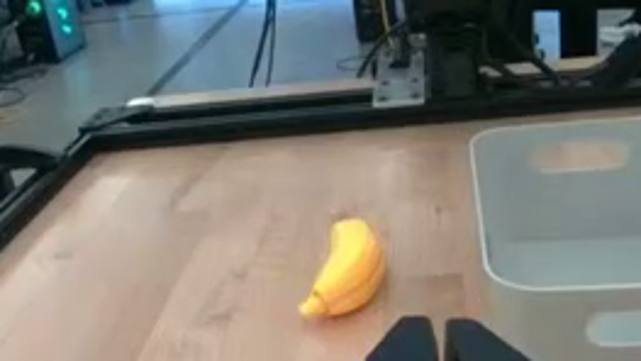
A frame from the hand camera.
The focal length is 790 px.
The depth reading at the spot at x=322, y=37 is 154.6 inches.
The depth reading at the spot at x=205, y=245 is 22.6 inches.
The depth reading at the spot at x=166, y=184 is 27.2 inches.
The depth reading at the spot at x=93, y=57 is 178.1 inches.
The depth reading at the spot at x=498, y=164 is 19.0 inches.
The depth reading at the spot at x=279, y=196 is 25.0 inches.
